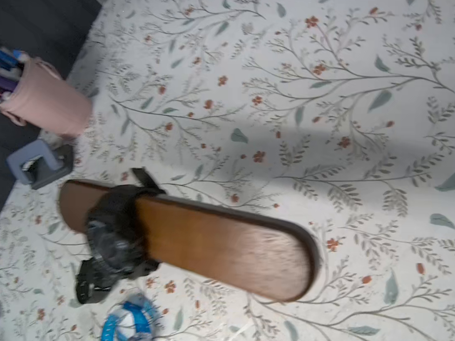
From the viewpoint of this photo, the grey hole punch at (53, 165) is 19.4 in away.
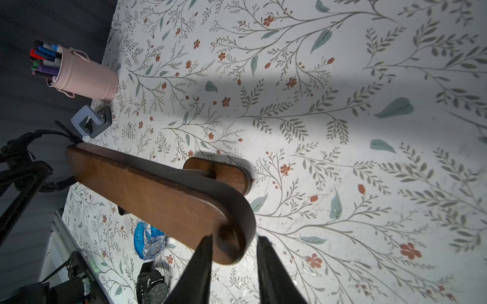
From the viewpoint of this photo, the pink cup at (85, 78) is 16.1 in away.
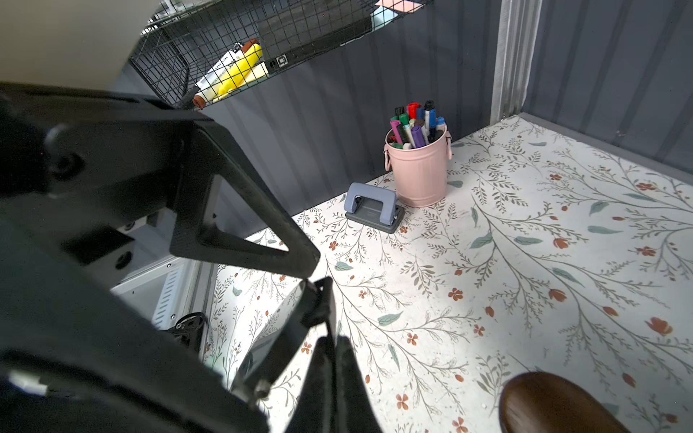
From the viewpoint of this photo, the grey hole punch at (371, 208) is 17.8 in away.
